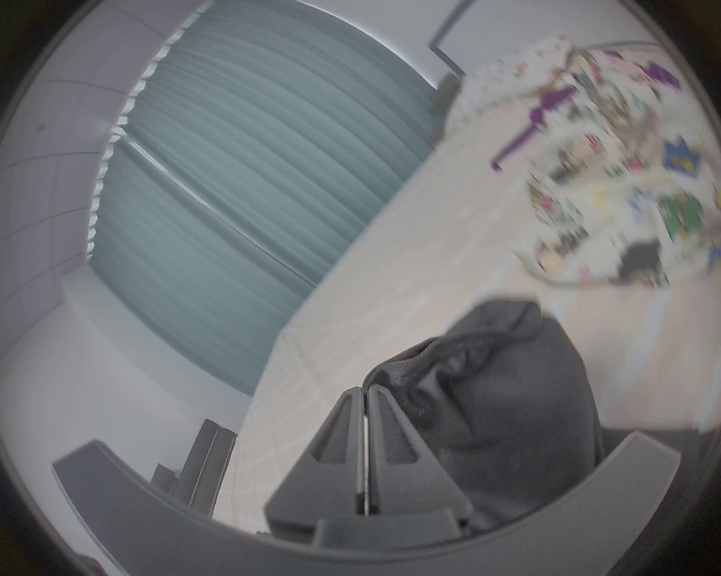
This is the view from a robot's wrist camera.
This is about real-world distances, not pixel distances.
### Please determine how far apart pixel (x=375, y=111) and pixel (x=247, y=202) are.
106.2 cm

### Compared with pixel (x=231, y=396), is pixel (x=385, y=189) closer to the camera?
yes

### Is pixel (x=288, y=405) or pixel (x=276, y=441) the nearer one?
pixel (x=276, y=441)

